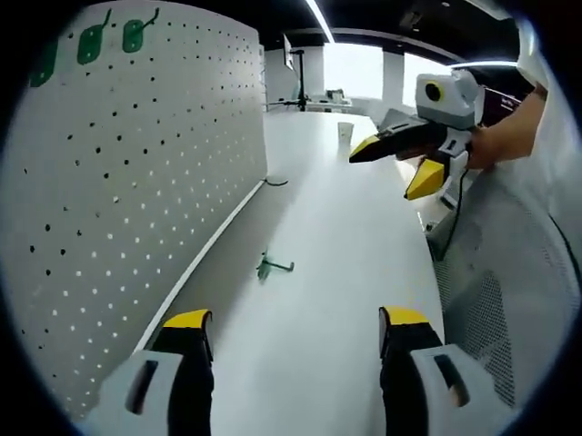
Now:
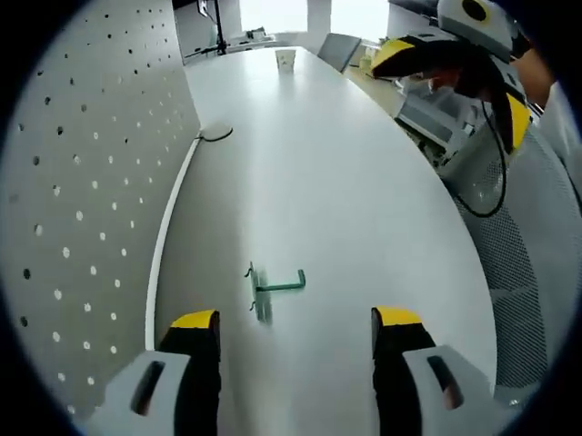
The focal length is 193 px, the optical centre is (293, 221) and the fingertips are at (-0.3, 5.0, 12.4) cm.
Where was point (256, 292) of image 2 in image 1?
[263, 263]
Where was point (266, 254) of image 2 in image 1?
[278, 250]
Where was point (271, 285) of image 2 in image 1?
[273, 263]
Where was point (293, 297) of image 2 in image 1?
[283, 274]
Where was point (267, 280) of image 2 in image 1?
[273, 262]
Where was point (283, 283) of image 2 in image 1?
[280, 264]
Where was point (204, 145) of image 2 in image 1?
[265, 187]
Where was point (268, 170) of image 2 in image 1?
[300, 211]
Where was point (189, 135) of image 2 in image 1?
[258, 176]
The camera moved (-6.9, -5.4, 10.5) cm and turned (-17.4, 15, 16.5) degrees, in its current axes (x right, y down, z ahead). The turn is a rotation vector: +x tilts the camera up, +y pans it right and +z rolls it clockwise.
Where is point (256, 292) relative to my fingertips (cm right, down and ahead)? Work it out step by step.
Match in image 1: (263, 263)
Lens distortion: small
Without the rotation = (263, 263) rotated by (17.4, -15, -16.5) degrees = (215, 220)
Disparity in y = 220 - 292 = -72 px
Pixels from centre = 220 - 221 = -1 px
Depth = (focal length * move down - pixels from centre * move ahead) / disparity = (193 * (-5.4) - (-1) * 10.5) / (-72) = (-1042.2 - (-10.5)) / (-72) = -1031.7 / (-72) = 14.3 cm
Right of the camera: about -3.0 cm
Down from the camera: about 5.6 cm
From the fingertips = (right, down, depth) - fingertips = (-3.0, 5.6, 14.3) - (-0.3, 5.0, 12.4) = (-2.7, 0.6, 1.9) cm
If I closed now, would that point be between the fingertips? no
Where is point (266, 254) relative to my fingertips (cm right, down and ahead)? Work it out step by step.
Match in image 1: (278, 250)
Lens distortion: small
Without the rotation = (278, 250) rotated by (17.4, -15, -16.5) degrees = (226, 202)
Disparity in y = 202 - 254 = -52 px
Pixels from centre = 202 - 221 = -19 px
Depth = (focal length * move down - pixels from centre * move ahead) / disparity = (193 * (-5.4) - (-19) * 10.5) / (-52) = (-1042.2 - (-199.5)) / (-52) = -842.7 / (-52) = 16.2 cm
Right of the camera = (x - centre x) * depth / focal length = (266 - 293) * 16.2 / 193 = -2.3 cm
Down from the camera = (y - centre y) * depth / focal length = (254 - 221) * 16.2 / 193 = 2.8 cm
From the fingertips = (right, down, depth) - fingertips = (-2.3, 2.8, 16.2) - (-0.3, 5.0, 12.4) = (-2.0, -2.2, 3.8) cm
If I closed now, would that point be between the fingertips? no
